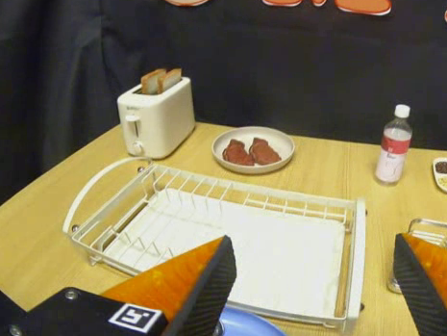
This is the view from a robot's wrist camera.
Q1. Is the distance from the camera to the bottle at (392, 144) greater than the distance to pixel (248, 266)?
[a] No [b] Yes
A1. [b] Yes

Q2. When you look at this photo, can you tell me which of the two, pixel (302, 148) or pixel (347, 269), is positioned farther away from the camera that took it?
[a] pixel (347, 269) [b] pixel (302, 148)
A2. [b] pixel (302, 148)

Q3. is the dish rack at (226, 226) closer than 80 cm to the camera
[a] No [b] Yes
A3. [b] Yes

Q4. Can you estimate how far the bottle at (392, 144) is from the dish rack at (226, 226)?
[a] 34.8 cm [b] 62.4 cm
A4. [a] 34.8 cm

